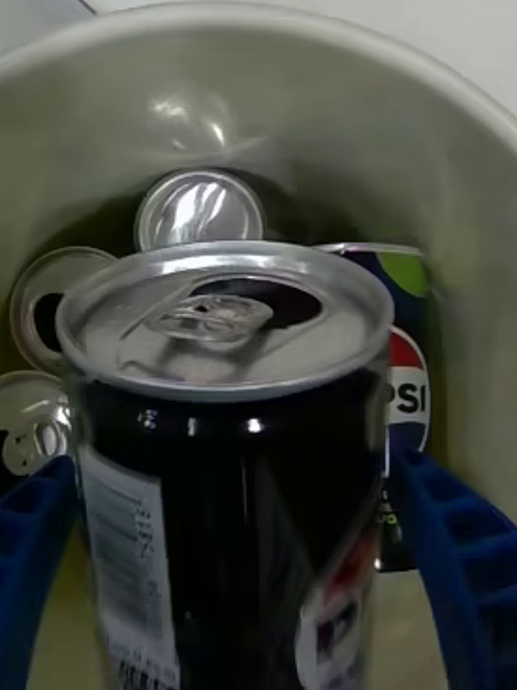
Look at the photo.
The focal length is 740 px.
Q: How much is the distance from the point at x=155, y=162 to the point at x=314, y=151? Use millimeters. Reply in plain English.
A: I'd say 62 mm.
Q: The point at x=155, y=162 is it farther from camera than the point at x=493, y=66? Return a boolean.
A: false
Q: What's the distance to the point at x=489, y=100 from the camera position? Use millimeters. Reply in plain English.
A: Its depth is about 170 mm.
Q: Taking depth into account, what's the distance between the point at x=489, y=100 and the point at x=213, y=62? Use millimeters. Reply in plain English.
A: 69 mm or so.
